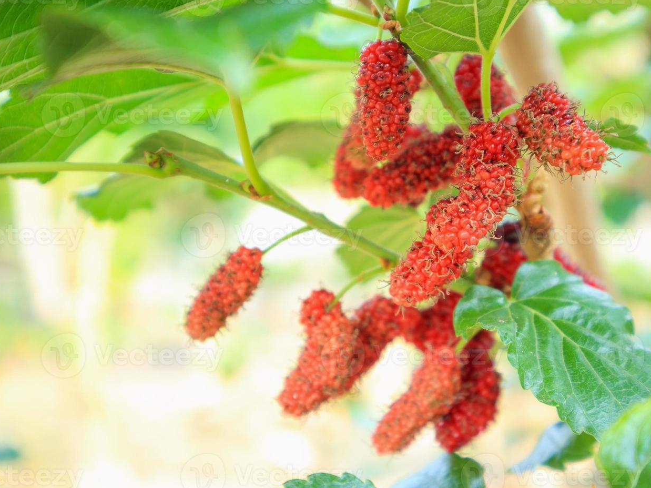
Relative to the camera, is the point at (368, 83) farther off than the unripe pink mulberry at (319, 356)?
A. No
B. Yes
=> A. No
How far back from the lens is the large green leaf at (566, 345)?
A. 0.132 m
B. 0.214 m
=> B. 0.214 m
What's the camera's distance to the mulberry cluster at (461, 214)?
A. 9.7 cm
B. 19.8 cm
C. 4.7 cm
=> B. 19.8 cm
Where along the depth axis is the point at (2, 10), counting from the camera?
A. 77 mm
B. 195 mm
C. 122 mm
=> B. 195 mm
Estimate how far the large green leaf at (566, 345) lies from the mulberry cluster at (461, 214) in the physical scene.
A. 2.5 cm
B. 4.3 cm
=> B. 4.3 cm
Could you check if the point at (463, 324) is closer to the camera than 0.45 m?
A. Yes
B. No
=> A. Yes
